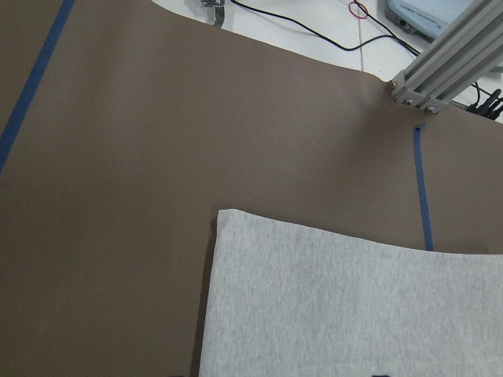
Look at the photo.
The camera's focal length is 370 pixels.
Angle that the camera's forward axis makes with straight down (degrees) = 30
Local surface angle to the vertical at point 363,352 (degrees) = 89
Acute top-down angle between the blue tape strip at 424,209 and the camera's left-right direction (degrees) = 83
